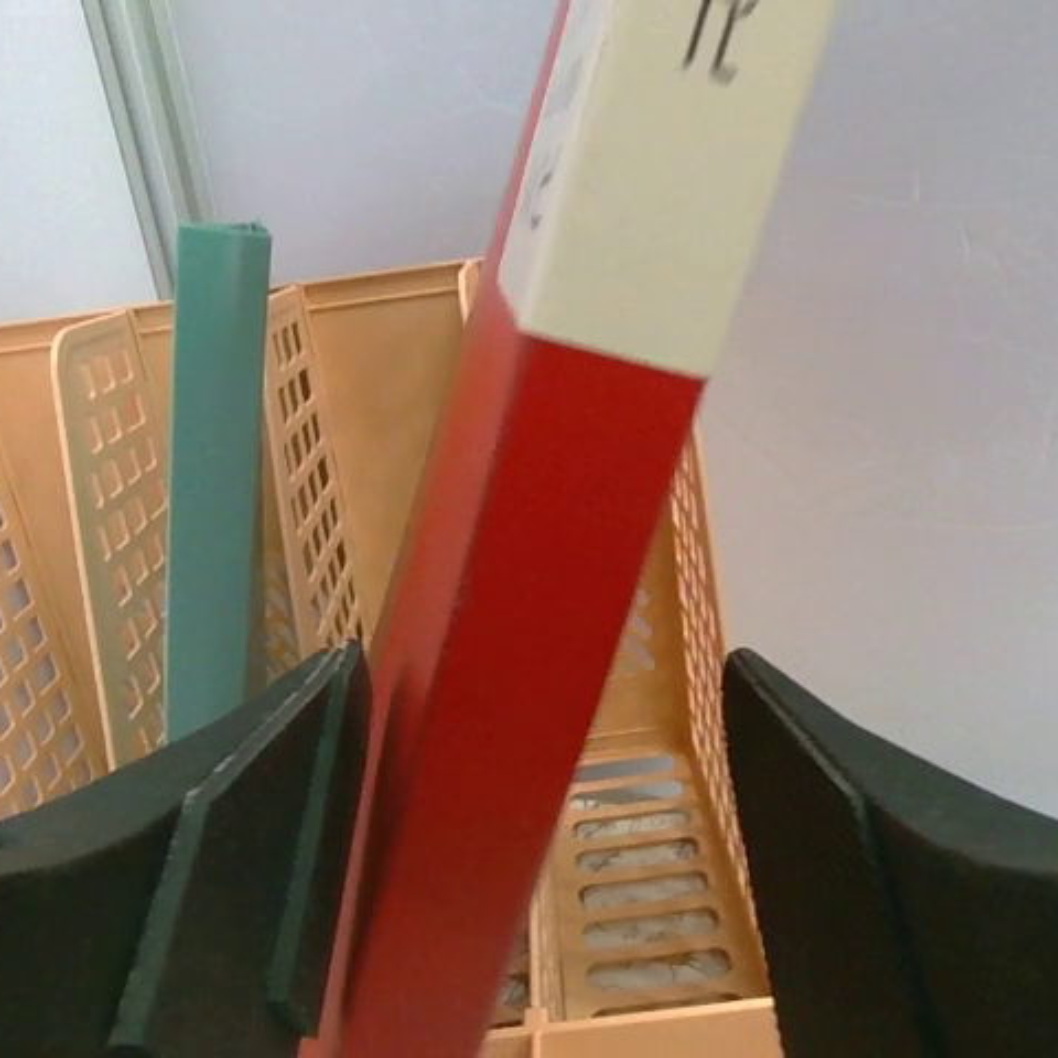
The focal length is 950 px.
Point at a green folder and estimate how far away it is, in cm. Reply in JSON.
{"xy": [221, 314], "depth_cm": 20.9}
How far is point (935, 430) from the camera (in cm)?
43.5
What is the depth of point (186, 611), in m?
0.228
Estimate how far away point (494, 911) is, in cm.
11.2
